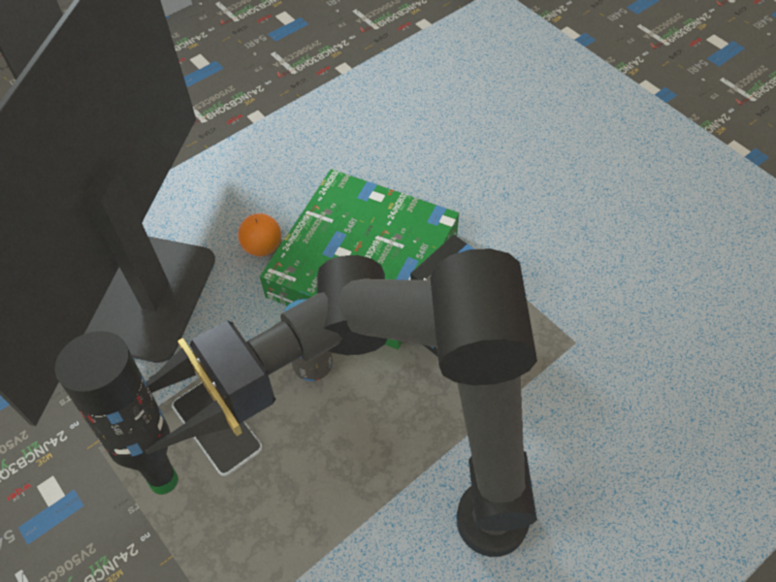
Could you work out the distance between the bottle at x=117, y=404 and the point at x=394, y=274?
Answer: ~60.4 cm.
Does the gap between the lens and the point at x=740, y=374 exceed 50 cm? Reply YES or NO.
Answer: YES.
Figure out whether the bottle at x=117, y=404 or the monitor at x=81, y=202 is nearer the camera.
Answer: The bottle.
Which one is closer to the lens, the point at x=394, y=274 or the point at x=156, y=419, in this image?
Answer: The point at x=156, y=419.
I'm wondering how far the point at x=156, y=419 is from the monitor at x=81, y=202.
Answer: ~41.7 cm.
